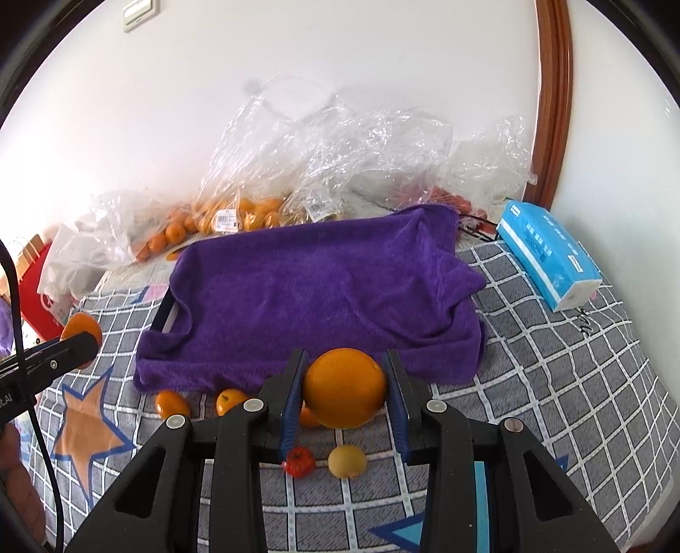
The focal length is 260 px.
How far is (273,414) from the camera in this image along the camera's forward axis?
0.07 metres

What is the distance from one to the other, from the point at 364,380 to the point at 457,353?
13.3 cm

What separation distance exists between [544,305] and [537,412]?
14.0 centimetres

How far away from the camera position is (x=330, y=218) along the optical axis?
0.37 metres

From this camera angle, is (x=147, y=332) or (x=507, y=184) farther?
(x=507, y=184)

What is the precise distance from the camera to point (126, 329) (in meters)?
0.27

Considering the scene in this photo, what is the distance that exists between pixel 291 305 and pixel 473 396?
8.07 inches

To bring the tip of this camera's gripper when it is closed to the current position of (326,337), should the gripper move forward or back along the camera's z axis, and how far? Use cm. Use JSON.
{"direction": "forward", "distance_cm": 12.1}

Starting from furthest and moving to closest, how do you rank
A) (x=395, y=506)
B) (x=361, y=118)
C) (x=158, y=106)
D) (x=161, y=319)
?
(x=158, y=106), (x=361, y=118), (x=161, y=319), (x=395, y=506)

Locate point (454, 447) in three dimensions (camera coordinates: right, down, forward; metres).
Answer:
(0.029, 0.042, 0.057)

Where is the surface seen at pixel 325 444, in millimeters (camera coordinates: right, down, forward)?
(-15, 121, 181)

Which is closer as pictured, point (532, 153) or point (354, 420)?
point (354, 420)

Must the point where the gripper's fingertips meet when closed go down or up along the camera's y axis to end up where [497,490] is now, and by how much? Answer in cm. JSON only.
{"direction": "down", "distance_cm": 2.0}

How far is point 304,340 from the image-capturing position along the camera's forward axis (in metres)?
0.25

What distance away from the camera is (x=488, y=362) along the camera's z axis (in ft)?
0.70

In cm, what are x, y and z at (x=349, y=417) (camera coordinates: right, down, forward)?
(0.2, 4.8, 9.2)

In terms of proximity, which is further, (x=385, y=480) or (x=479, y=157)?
(x=479, y=157)

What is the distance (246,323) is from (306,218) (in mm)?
181

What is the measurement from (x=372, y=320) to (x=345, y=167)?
21.3 cm

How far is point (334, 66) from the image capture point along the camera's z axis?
0.32 metres

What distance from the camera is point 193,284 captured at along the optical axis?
306 millimetres

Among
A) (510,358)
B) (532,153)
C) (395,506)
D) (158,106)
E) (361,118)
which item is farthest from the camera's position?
(532,153)

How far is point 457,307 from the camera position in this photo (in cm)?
23.3

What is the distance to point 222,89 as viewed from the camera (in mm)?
317

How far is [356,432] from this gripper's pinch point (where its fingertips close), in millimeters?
96

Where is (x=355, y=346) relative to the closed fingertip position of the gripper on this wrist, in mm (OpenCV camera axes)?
(8, 16, 110)

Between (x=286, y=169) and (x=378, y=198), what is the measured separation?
0.508 feet
